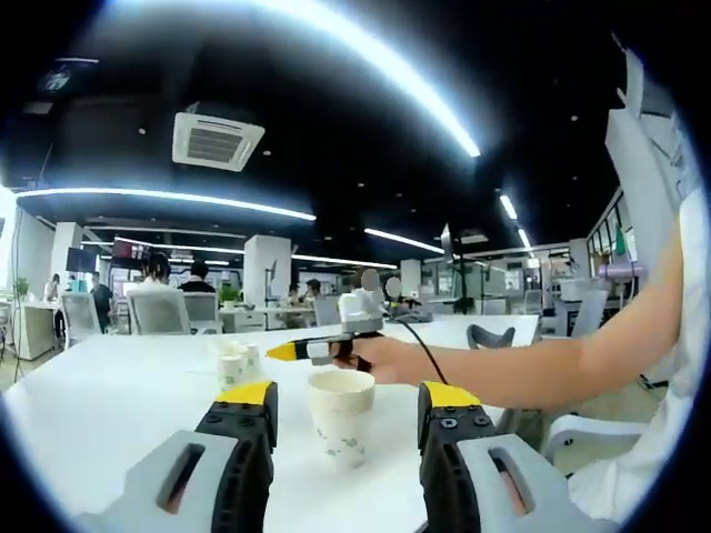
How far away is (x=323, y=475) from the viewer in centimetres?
19.3

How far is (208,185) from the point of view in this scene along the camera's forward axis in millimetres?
2922

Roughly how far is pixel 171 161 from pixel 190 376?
3172 mm

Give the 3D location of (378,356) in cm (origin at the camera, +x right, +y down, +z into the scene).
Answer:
(3.9, 12.1, 34.3)

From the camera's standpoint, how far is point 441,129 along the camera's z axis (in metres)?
2.071

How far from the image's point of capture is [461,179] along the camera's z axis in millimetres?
3053

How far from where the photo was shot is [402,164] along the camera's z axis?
282.8cm

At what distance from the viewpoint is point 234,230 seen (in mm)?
5005

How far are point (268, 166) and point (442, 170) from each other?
2.381 metres

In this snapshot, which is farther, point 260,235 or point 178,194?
point 260,235

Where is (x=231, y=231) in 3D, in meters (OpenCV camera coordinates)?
(-2.869, -1.095, 4.976)

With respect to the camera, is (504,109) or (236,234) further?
(236,234)

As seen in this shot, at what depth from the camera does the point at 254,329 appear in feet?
8.770

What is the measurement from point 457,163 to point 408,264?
2.942 meters

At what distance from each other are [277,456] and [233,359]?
0.660 feet

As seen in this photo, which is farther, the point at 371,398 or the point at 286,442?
the point at 286,442

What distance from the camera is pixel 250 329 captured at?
2.617 m

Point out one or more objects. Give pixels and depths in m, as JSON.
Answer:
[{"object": "upright cup", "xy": [339, 414], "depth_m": 0.195}]
